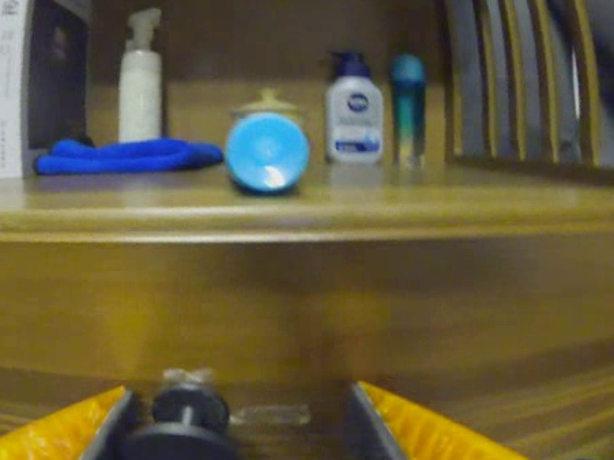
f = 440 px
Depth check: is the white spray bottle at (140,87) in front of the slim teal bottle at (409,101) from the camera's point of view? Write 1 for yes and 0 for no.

1

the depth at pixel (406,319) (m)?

approx. 0.140 m

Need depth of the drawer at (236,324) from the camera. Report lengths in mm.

approx. 133 mm

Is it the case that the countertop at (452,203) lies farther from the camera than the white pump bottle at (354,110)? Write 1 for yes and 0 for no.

0

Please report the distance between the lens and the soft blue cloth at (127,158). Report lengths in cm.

approx. 32.1 cm

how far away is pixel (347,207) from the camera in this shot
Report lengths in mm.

approx. 139 mm

